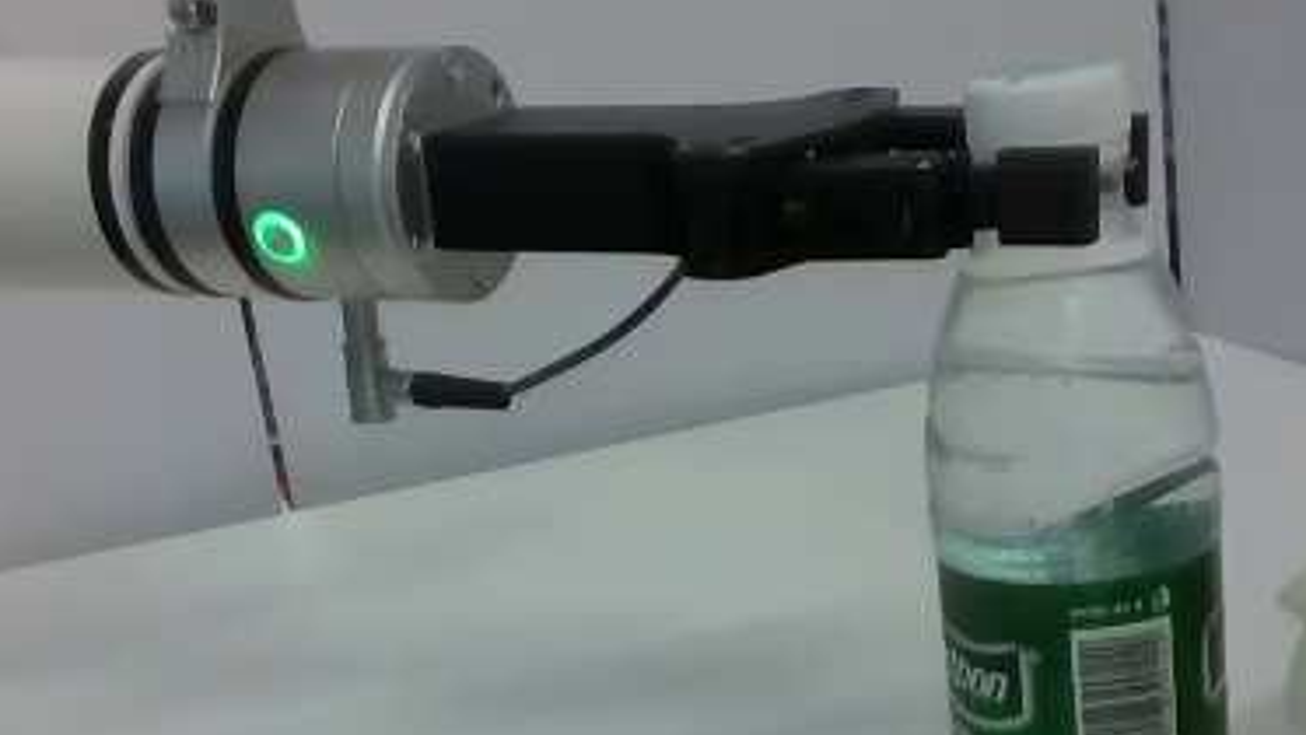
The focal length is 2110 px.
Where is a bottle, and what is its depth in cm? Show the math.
Location: (1076, 425)
Endpoints: (934, 512), (1221, 494)
Size in pixels = sqrt((1221 - 934)**2 + (512 - 494)**2) = 288 px
Real size ~ 5.8 cm
Distance = focal length * real size / size in pixels = 2110 * 5.8 / 288 = 42.5 cm
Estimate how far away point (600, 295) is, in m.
0.883
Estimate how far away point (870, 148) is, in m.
0.436
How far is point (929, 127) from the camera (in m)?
0.437
